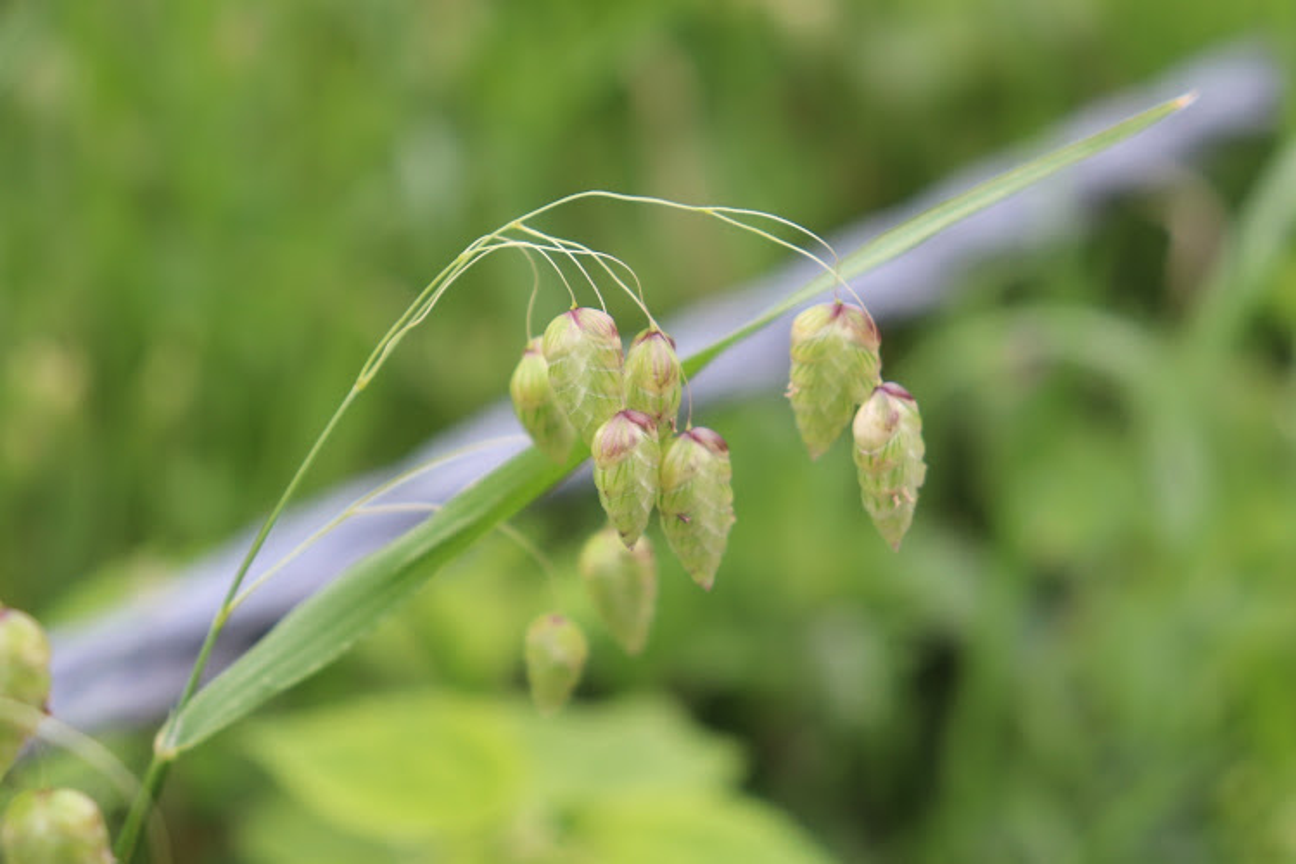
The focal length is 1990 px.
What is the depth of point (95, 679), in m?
0.30
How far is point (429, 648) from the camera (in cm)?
34.3
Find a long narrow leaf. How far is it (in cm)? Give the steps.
Location: (533, 477)
Endpoints: (166, 733), (1182, 97)
Apparent size = √((1182 − 166)² + (733 − 97)²) = 1199 px
Physical size ≈ 11.4 cm
Depth = focal length × physical size ÷ apparent size = 1990 × 11.4 ÷ 1199 = 18.9 cm
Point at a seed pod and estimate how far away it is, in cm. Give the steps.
Location: (890, 458)
Endpoints: (887, 382), (894, 548)
Apparent size = √((894 − 887)² + (548 − 382)²) = 166 px
Physical size ≈ 1.5 cm
Depth = focal length × physical size ÷ apparent size = 1990 × 1.5 ÷ 166 = 18.0 cm
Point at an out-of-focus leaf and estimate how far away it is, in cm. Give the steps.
Location: (481, 759)
Endpoints: (260, 762), (736, 756)
Apparent size = √((736 − 260)² + (762 − 756)²) = 476 px
Physical size ≈ 6.9 cm
Depth = focal length × physical size ÷ apparent size = 1990 × 6.9 ÷ 476 = 28.8 cm
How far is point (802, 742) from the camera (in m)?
0.37
